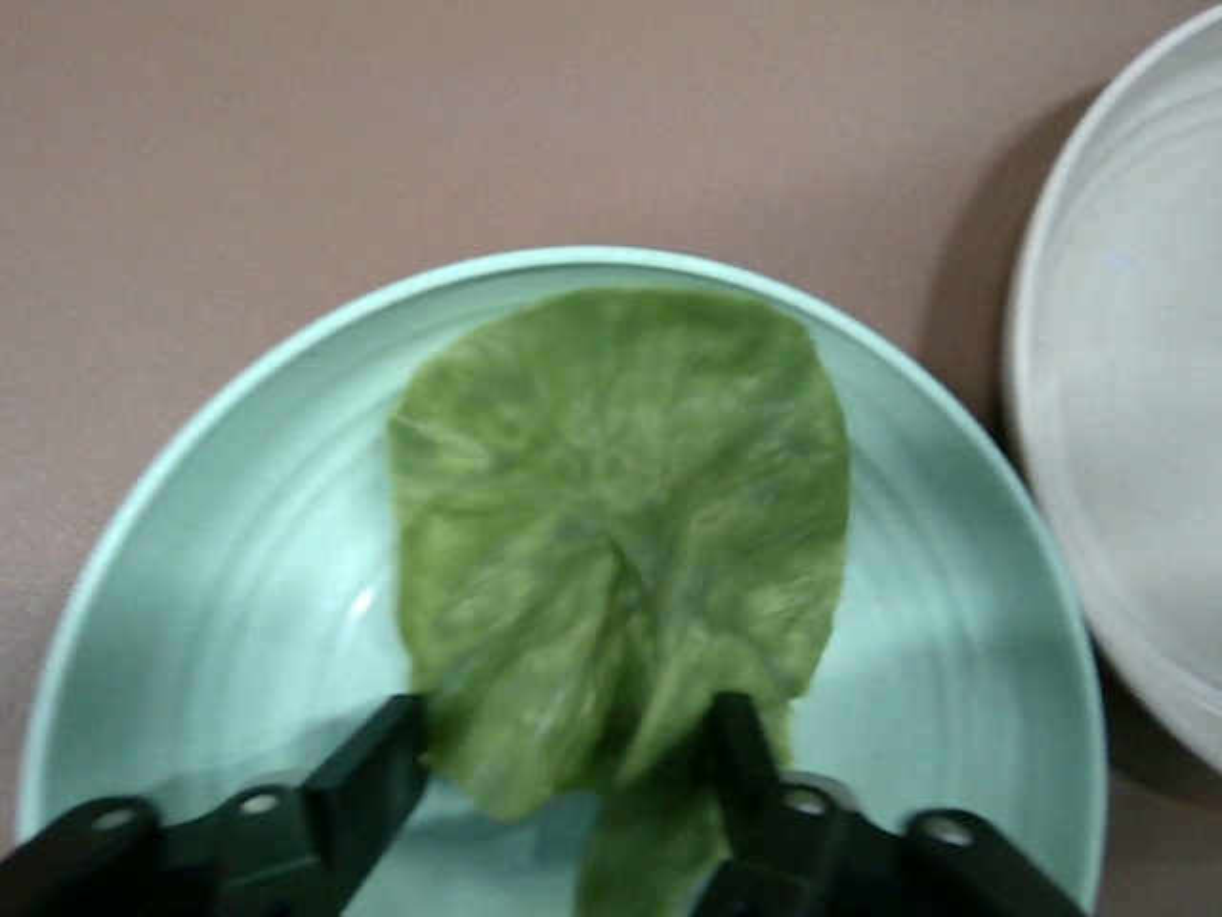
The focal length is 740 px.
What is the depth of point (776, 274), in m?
0.176
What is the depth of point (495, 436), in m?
0.152
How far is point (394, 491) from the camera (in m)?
0.150
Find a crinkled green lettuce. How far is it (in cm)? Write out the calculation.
Position in the image: (621, 459)
Opposite edges: (400, 602), (835, 602)
Apparent size = 835 - 400 = 435 px
Physical size: about 9.1 cm
Distance = focal length * physical size / apparent size = 740 * 9.1 / 435 = 15.5 cm
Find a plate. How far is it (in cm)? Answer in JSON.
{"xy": [226, 639], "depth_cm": 14.4}
